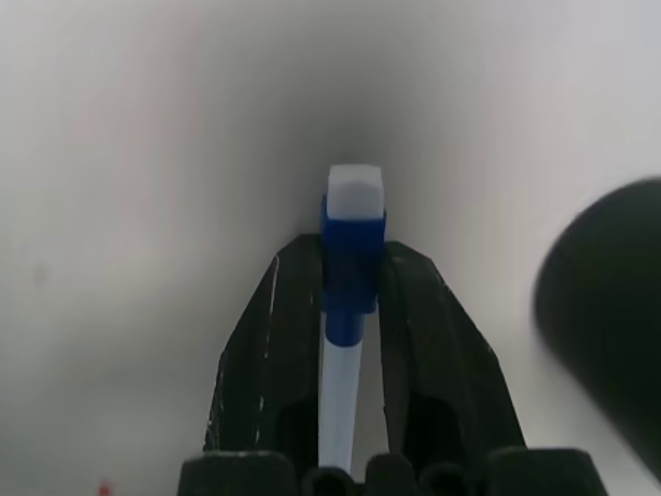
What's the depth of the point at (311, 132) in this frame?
Around 12.6 cm.
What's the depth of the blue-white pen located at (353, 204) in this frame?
Around 11.5 cm.
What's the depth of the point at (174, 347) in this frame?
Around 14.2 cm.
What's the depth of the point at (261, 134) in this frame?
Around 12.3 cm.
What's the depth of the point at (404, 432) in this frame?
Around 8.8 cm.
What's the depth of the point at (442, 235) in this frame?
Around 14.8 cm.
